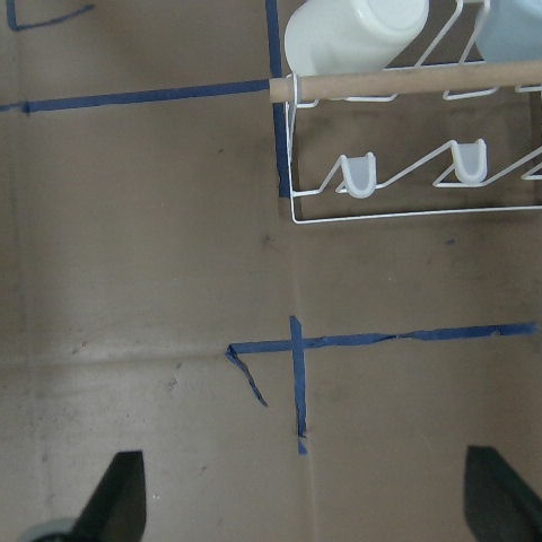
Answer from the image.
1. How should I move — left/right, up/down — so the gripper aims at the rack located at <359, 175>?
Shift it 45 mm right and 97 mm up.
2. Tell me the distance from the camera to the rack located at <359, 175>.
Its depth is about 315 mm.
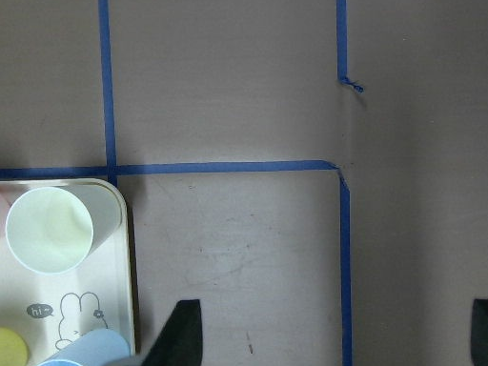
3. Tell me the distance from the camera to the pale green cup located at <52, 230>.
Its depth is about 436 mm.
